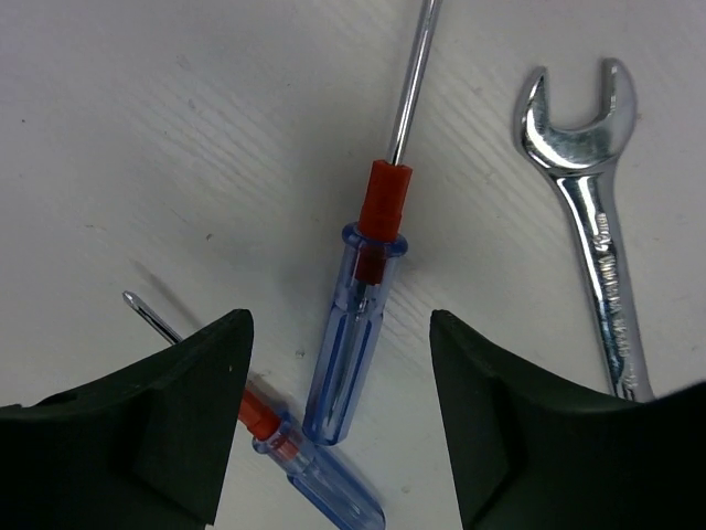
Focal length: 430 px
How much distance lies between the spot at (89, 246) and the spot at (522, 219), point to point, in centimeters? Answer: 16.8
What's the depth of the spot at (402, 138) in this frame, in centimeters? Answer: 14.9
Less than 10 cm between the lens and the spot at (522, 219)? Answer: Nope.
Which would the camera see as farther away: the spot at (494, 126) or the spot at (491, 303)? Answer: spot at (491, 303)
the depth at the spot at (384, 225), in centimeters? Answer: 14.4
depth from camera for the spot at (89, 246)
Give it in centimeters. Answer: 17.0
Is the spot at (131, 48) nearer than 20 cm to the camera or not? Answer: Yep.
